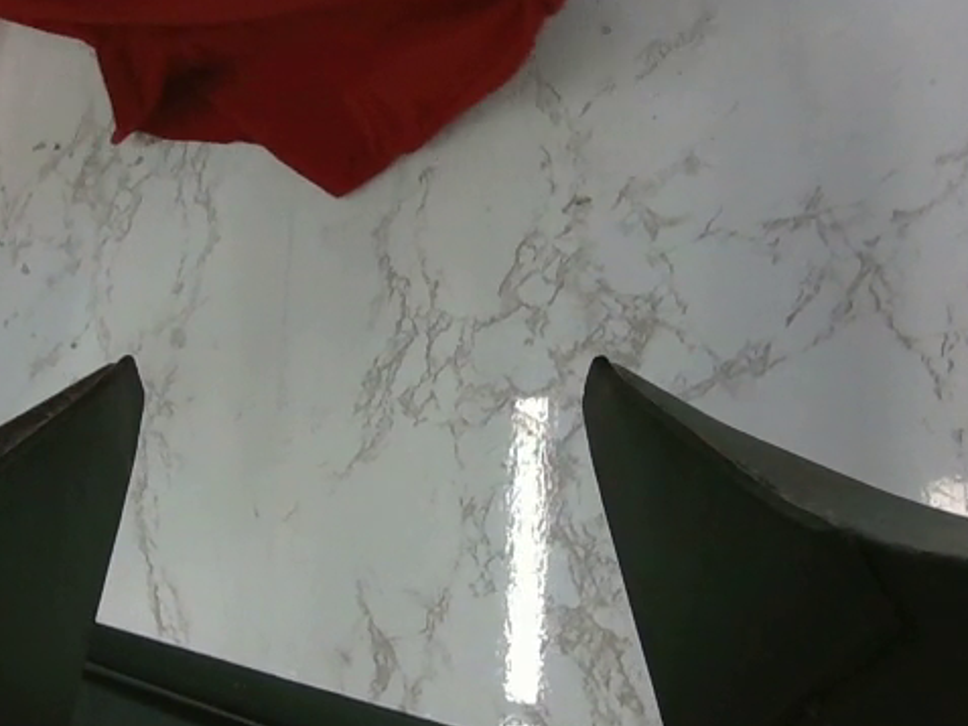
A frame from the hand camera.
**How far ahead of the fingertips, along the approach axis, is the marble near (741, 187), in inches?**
5.8 in

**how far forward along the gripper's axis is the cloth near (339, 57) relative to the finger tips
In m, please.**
0.263 m

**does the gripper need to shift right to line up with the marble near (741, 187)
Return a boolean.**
True

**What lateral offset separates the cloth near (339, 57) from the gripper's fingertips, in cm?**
1.1 cm to the left

